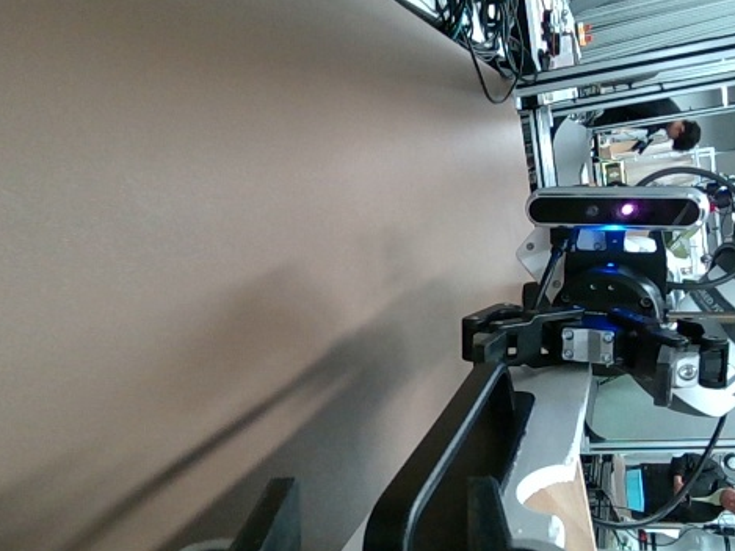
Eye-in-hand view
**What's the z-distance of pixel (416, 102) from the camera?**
693 mm

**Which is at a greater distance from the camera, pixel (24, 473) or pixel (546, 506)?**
pixel (546, 506)

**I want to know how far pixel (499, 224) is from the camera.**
1067 mm

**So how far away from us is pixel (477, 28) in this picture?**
1024 mm

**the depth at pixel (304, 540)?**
394 mm

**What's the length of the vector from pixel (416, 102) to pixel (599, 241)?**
378 mm

